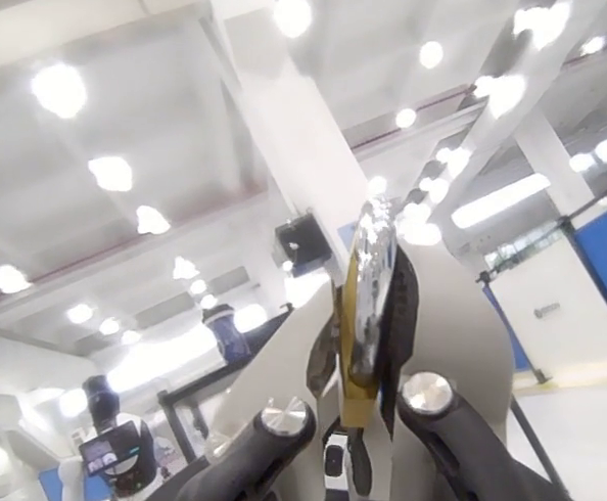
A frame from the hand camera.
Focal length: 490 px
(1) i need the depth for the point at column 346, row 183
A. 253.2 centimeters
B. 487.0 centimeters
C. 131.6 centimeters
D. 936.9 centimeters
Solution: B
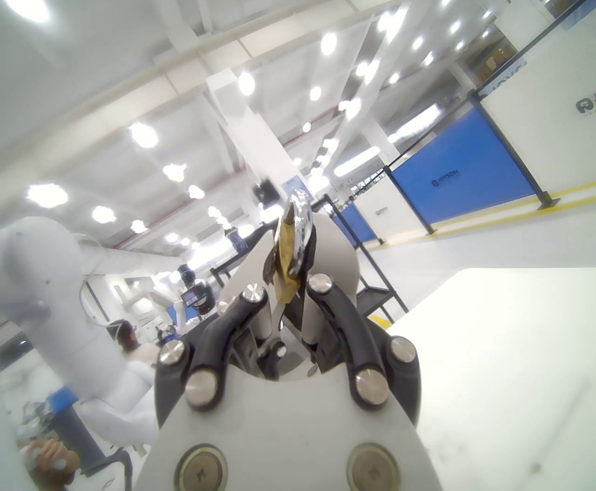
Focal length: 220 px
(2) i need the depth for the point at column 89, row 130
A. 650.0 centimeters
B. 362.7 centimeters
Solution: B
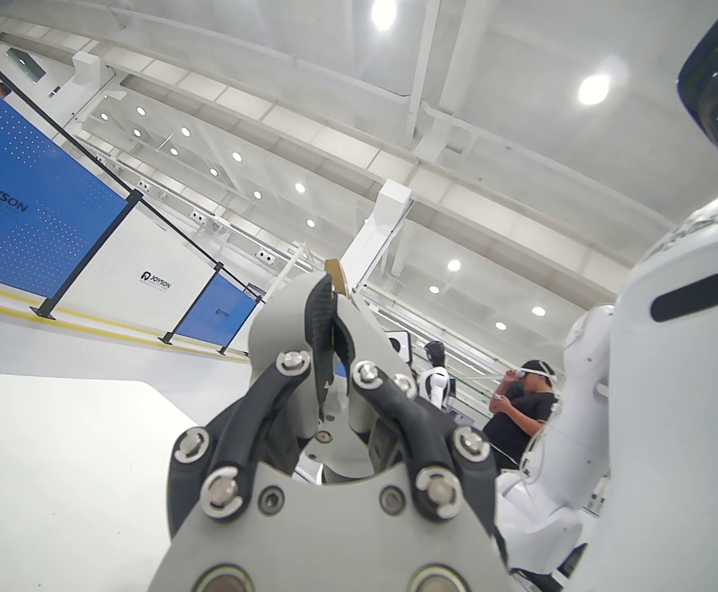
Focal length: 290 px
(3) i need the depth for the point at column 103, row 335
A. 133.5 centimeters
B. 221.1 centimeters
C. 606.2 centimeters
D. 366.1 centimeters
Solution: B
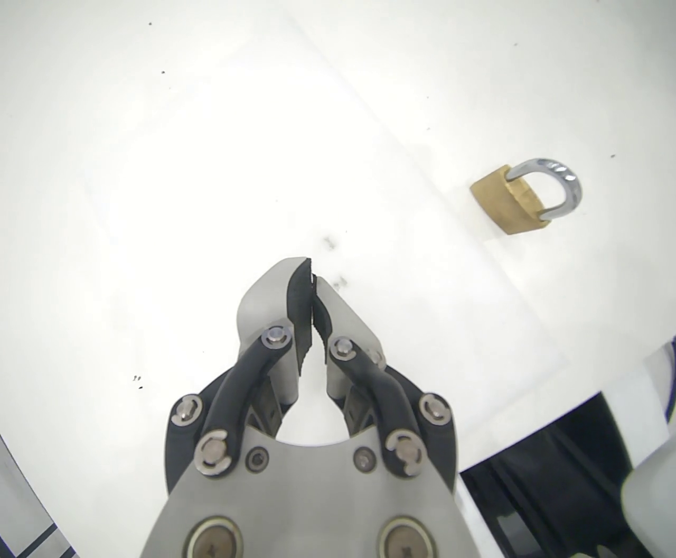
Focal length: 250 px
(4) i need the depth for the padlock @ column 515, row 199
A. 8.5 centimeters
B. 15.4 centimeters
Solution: B
